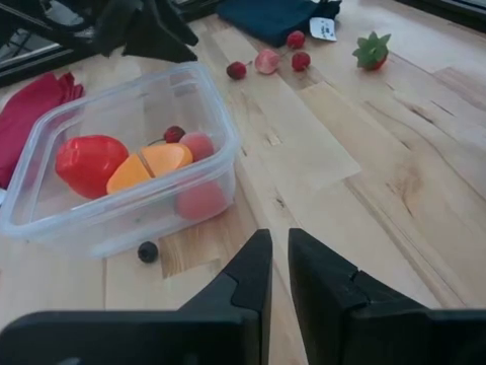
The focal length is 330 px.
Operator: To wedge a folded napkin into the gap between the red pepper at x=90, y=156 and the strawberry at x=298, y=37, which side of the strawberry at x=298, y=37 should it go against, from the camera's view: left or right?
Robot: Left
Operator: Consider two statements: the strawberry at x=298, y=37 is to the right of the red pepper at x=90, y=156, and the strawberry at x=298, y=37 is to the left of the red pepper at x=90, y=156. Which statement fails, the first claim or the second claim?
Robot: The second claim
